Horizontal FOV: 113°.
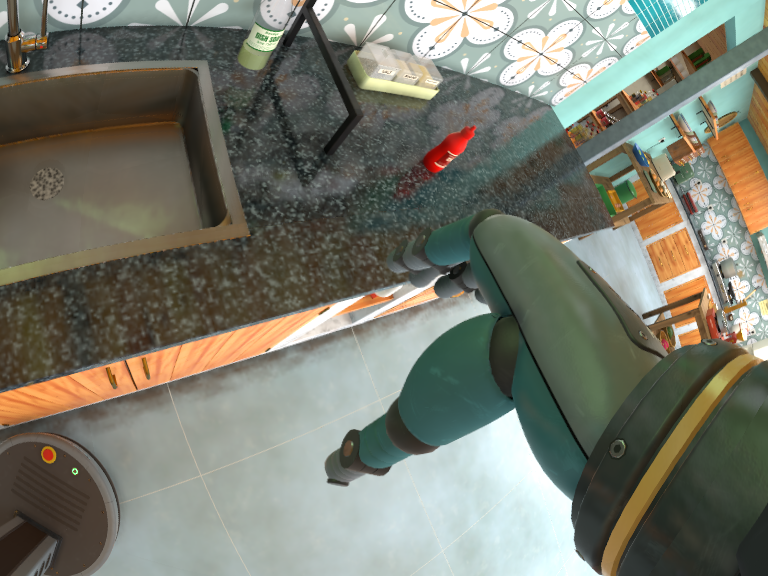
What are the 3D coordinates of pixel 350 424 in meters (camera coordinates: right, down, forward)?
(-0.135, 0.552, 1.505)

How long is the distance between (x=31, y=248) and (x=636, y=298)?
15.926 feet

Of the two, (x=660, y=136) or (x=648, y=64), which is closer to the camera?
(x=648, y=64)

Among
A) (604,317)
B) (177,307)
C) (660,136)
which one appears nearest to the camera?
(604,317)

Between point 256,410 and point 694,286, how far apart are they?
535.9 centimetres

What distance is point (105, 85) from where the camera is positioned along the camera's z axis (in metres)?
0.556

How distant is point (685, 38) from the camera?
1.299 m

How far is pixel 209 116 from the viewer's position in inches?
24.83

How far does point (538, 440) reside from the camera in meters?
0.077

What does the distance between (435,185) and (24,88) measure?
0.940 meters

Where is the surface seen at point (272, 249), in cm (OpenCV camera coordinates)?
(-18.4, -6.4, 62.3)

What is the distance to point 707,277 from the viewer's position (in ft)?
12.701

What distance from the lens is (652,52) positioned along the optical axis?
1.407m

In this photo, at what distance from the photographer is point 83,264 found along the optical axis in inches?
17.20

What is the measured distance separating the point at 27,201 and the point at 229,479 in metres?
1.071

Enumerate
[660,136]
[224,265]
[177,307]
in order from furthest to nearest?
[660,136]
[224,265]
[177,307]

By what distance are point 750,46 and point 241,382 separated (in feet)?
8.417

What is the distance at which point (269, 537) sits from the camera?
116.1 cm

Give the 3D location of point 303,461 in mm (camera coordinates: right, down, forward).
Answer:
(-303, 652, 1344)

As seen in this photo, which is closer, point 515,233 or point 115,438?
point 515,233

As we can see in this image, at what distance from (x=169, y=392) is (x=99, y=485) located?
0.438m

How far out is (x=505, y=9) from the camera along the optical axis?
3.176ft

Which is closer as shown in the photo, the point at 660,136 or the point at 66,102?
the point at 66,102
